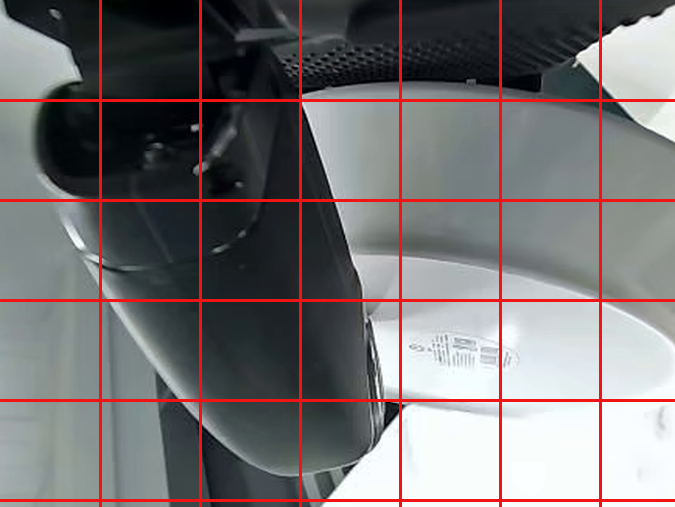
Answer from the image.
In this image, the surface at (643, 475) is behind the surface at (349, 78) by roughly 485 mm.
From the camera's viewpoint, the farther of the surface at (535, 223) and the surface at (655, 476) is the surface at (655, 476).
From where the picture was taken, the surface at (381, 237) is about 108 mm away.
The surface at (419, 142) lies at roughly 101 mm from the camera.
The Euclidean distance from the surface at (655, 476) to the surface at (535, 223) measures 676 mm.
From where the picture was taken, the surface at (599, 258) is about 100 mm away.
